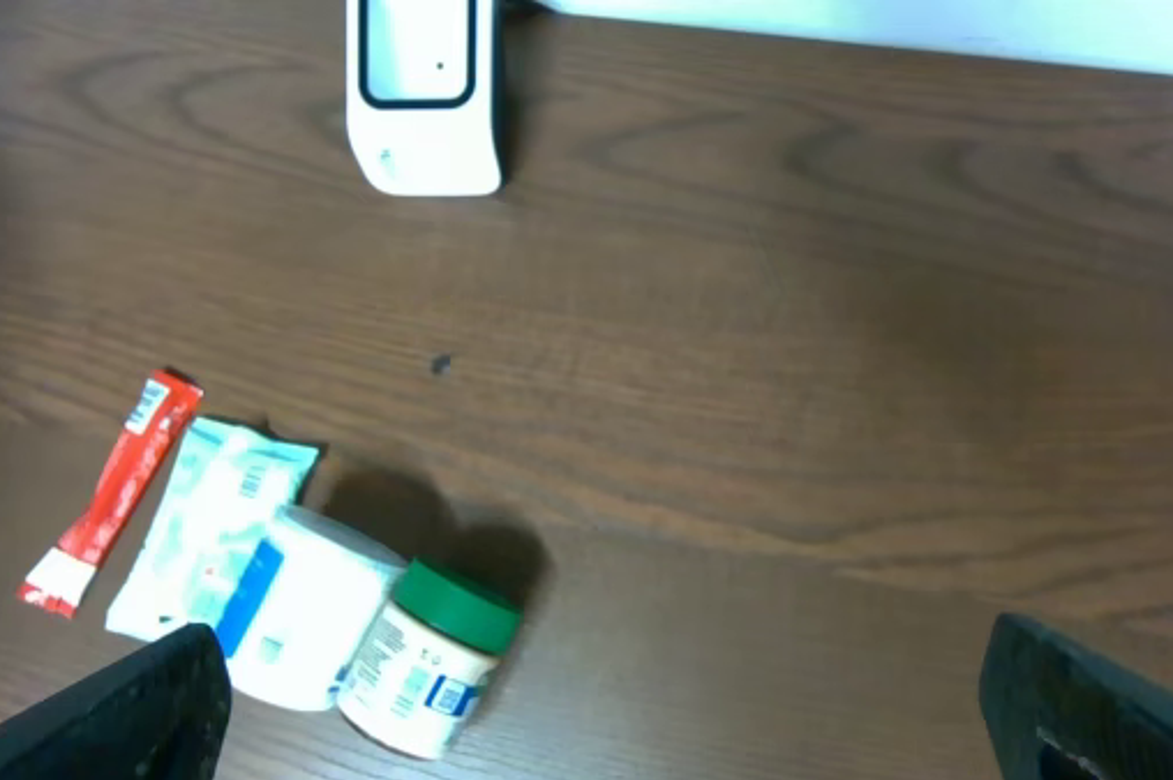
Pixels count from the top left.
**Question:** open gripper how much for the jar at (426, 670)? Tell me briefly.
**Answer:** The estimated width of the jar at (426, 670) is 0.066 metres.

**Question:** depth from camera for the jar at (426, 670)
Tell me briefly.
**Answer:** From where the picture was taken, the jar at (426, 670) is about 0.365 metres away.

